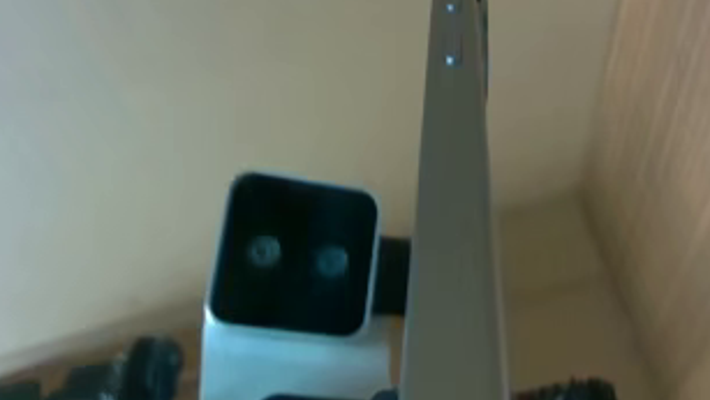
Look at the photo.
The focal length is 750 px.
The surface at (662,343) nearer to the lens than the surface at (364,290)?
No
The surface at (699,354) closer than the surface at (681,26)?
No
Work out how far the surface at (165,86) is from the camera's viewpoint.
The depth is 602 millimeters.
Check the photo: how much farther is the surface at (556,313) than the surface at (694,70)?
About 365 millimeters.
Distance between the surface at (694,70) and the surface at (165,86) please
roughly 403 millimeters
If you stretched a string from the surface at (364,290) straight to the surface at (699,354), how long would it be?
Best guess: 569 millimeters.
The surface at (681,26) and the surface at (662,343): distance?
My estimate is 386 millimeters.
